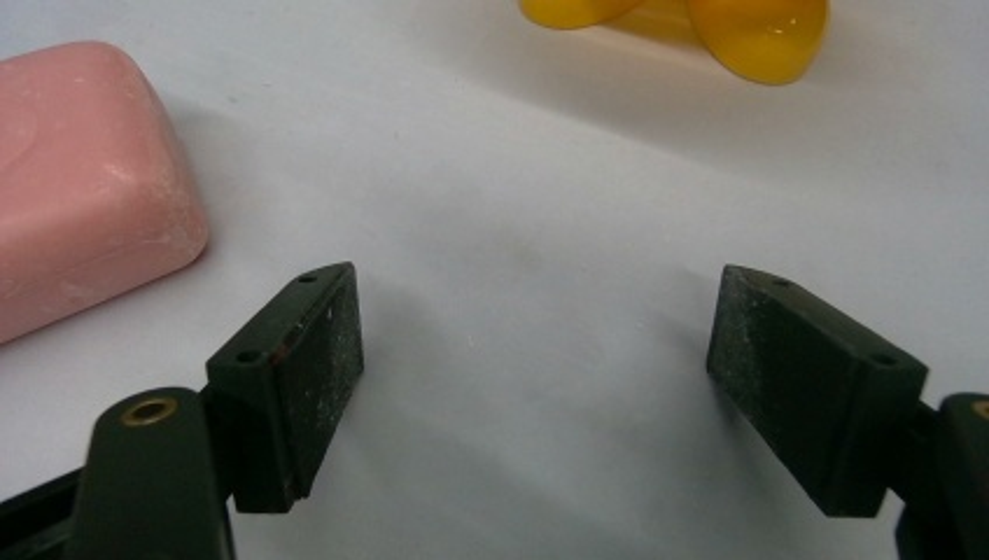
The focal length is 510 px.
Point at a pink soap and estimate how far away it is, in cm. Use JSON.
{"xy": [80, 180], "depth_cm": 9.3}
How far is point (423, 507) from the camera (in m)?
0.092
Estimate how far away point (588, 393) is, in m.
0.101
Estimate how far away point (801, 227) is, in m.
0.120
